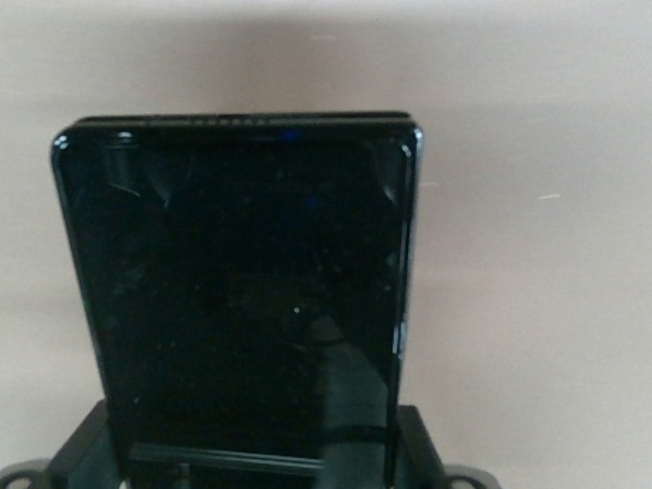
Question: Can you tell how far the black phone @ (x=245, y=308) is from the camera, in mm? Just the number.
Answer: 118

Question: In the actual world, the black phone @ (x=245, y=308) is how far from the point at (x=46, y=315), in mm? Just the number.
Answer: 129

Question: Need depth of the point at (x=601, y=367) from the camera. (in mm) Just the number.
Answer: 227

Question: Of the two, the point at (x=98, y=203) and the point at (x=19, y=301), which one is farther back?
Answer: point at (x=19, y=301)

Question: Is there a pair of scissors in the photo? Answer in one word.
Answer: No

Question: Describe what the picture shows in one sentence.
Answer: A glossy black, flat rectangular device that looks like a phone or tablet is between two dark gripper fingers, against a plain pale greyish-beige surface.

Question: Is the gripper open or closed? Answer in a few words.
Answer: Open, with its fingers apart

